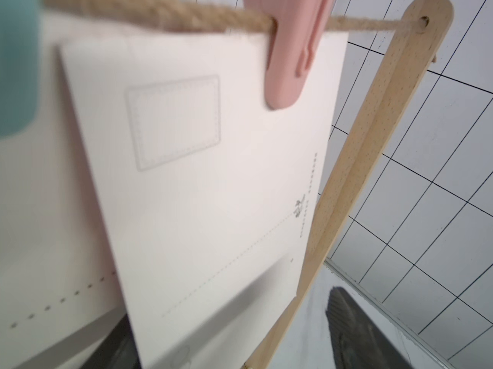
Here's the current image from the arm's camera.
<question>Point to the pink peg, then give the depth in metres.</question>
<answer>(293, 43), 0.063 metres</answer>
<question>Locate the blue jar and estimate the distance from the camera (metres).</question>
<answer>There isn't a blue jar in this view.</answer>
